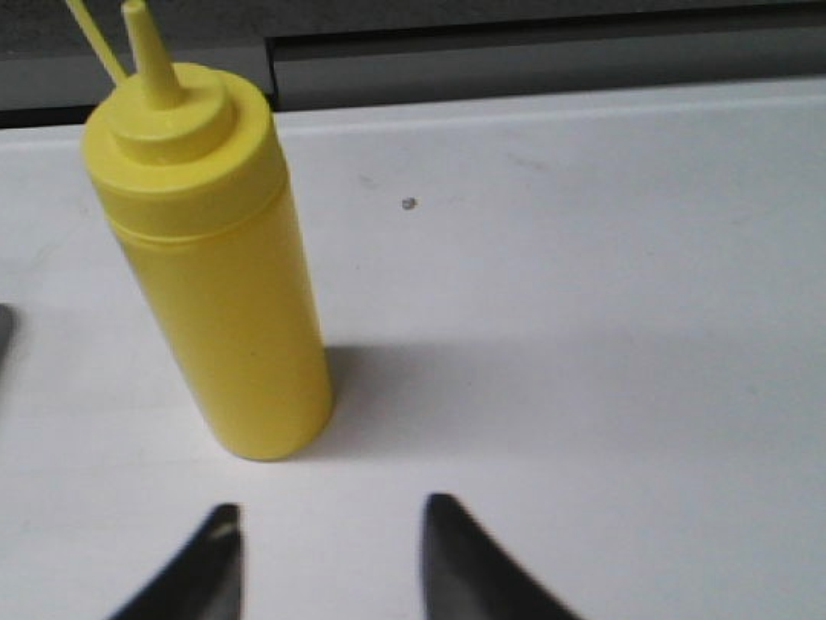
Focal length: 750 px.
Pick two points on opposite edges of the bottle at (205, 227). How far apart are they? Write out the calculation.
Physical size ≈ 5.7 cm
Edge pixels: (129, 259), (292, 193)
Apparent size = √((292 - 129)² + (259 - 193)²) = 176 px
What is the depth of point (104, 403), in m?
0.38
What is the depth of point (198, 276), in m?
0.24
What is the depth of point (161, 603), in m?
0.14
